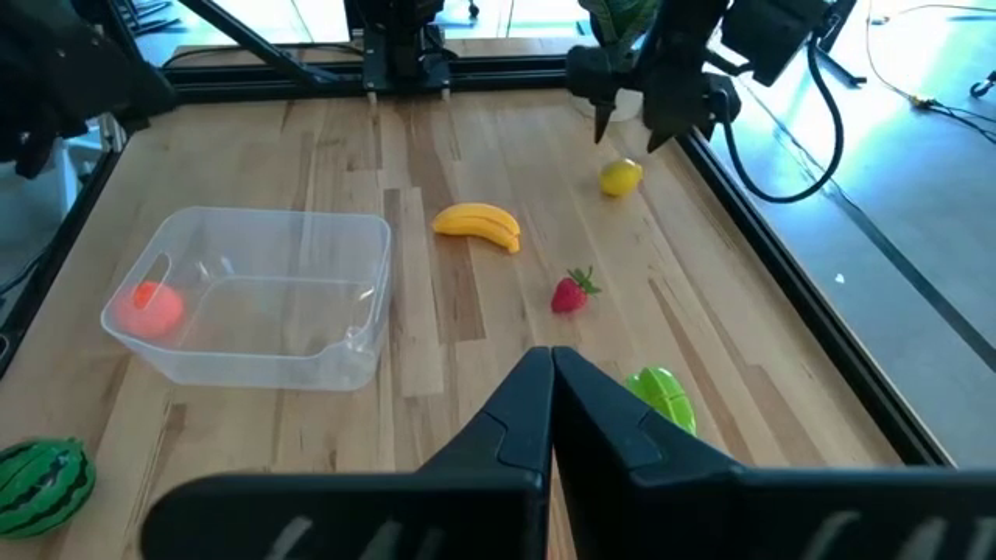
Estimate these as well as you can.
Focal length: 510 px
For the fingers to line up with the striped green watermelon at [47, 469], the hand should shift 11.8 inches left.
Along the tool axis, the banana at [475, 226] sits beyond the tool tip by 16.9 inches.
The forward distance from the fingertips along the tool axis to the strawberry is 13.9 inches.
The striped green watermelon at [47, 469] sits 12.5 inches from the camera.
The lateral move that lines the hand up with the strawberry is 2.1 inches right.
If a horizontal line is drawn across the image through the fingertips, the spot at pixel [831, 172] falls above it.
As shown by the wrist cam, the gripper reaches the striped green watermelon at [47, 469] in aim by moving down.
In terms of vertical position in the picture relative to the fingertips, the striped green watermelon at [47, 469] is further down.
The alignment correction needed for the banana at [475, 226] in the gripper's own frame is 1.6 inches left and 3.0 inches down.
